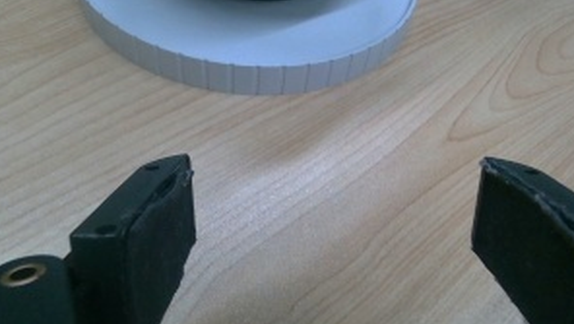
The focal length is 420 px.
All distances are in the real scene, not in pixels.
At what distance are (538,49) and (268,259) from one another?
0.599ft

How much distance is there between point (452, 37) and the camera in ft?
0.702

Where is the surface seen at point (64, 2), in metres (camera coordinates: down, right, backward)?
(-0.074, -0.103, -0.196)

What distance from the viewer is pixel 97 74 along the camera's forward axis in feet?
0.572

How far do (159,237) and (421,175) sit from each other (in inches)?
4.47

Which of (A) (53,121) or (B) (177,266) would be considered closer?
(B) (177,266)

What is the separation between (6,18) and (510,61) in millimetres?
238

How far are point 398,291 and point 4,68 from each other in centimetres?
17.3

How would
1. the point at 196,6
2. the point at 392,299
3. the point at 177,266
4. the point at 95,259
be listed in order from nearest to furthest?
the point at 95,259 → the point at 177,266 → the point at 392,299 → the point at 196,6

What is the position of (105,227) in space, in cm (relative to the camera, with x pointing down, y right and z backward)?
(1.1, -2.9, -6.8)

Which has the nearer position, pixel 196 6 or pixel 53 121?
pixel 53 121

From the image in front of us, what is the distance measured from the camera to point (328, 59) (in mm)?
176

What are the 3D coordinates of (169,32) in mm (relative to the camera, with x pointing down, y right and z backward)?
(-54, -48, -174)

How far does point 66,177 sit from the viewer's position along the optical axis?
0.147m

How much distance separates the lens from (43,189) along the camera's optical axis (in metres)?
0.143

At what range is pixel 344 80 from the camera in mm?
186

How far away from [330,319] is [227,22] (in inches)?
5.01

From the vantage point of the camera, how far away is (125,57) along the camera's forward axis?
0.591 feet

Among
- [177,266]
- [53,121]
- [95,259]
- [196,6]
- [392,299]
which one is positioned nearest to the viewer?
[95,259]

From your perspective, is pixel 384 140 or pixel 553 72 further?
pixel 553 72

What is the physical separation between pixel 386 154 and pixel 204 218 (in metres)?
0.075

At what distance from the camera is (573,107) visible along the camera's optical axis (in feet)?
0.634

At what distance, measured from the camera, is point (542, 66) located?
0.208m
